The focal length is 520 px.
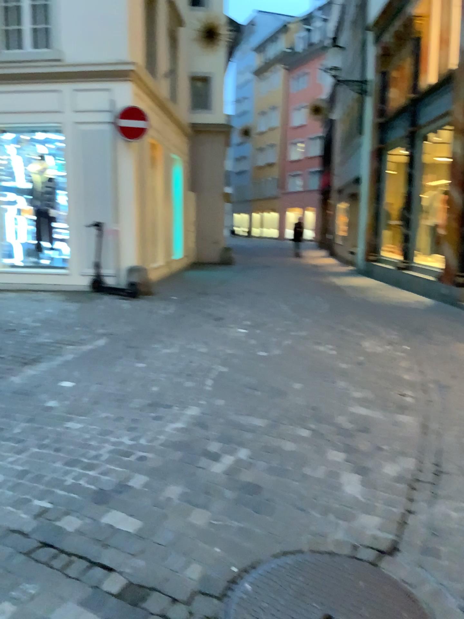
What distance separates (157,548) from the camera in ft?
6.78

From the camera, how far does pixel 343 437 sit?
122 inches

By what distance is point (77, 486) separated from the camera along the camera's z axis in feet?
8.21

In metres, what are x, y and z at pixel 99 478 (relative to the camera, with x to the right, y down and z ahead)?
(-0.66, 0.87, 2.56)

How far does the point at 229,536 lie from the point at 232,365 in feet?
7.72

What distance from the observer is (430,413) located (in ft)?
11.5

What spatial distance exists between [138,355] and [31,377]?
3.15ft

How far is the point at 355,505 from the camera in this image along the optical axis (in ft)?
7.87

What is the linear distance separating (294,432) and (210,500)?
896 mm

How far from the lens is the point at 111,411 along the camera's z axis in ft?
11.3

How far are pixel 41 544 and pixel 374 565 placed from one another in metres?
1.32

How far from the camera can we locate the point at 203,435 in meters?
3.09

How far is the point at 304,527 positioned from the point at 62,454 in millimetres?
1384

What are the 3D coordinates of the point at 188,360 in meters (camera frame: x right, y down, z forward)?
(-0.38, 0.51, 4.62)

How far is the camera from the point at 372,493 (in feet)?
8.22

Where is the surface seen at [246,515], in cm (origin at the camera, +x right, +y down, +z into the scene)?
(7, 95, 231)

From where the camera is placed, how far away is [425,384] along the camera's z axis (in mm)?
4086
